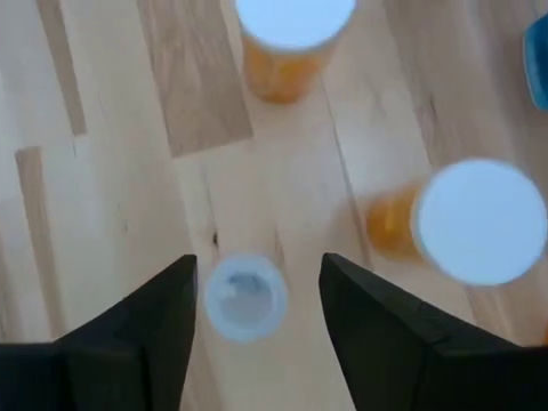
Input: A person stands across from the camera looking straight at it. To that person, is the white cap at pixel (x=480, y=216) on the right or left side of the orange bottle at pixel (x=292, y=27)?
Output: left
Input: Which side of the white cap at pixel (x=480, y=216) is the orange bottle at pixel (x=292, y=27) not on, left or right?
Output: right
